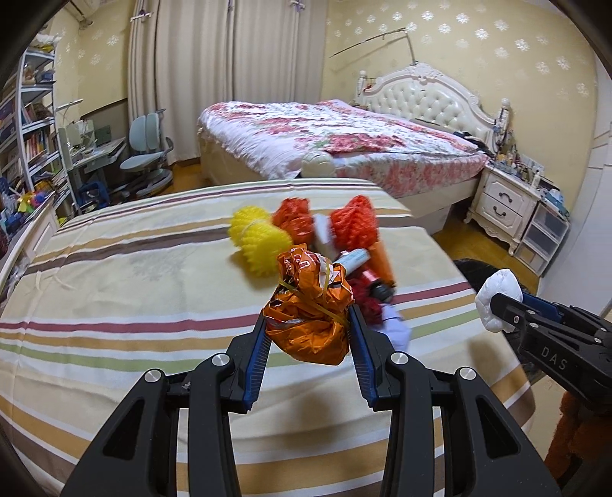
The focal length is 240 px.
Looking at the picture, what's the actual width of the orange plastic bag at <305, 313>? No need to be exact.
The orange plastic bag at <305, 313>: about 4 cm.
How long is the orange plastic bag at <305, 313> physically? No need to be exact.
Around 5 cm, longest side.
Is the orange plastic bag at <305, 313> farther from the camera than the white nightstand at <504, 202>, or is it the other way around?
The white nightstand sits farther back.
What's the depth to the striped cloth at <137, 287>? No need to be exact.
It's roughly 21 cm from the lens.
